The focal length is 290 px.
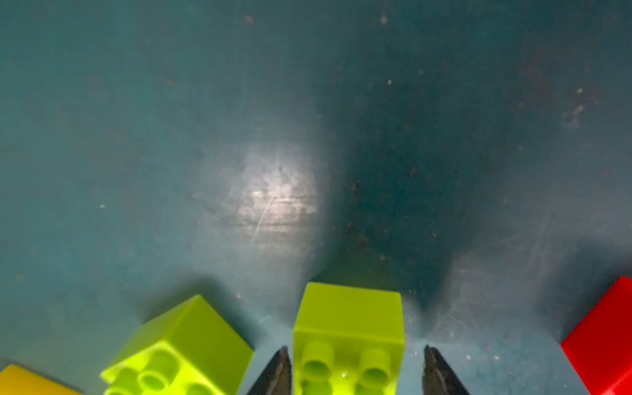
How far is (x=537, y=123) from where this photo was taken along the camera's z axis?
0.070 meters

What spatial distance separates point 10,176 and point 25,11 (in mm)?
49

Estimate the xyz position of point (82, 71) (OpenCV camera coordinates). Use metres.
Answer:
(-0.062, -0.032, 0.086)

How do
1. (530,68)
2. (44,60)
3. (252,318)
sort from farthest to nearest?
(252,318)
(44,60)
(530,68)

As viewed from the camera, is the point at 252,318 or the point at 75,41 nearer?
the point at 75,41

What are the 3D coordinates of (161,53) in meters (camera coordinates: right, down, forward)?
(-0.039, -0.035, 0.080)

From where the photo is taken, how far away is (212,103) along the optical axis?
8.3cm

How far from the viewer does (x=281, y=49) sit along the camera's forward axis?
0.245ft

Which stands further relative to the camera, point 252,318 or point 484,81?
point 252,318

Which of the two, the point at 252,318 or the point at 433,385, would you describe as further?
the point at 252,318

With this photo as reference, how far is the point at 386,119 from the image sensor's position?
7.6 cm

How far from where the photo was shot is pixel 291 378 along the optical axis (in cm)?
9.5

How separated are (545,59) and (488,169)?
0.027m

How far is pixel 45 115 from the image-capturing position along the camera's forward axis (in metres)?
0.093

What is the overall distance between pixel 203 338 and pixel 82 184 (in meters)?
0.060

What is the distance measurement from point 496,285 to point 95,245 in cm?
13.7

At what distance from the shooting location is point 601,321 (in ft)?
0.268

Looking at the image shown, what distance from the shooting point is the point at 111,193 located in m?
0.099

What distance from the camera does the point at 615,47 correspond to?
61 mm

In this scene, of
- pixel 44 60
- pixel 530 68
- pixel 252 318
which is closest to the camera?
pixel 530 68

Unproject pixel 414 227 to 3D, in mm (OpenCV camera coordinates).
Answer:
(31, 9, 86)

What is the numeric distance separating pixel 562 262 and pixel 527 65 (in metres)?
0.058

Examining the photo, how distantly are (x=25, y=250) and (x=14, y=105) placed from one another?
0.162 ft
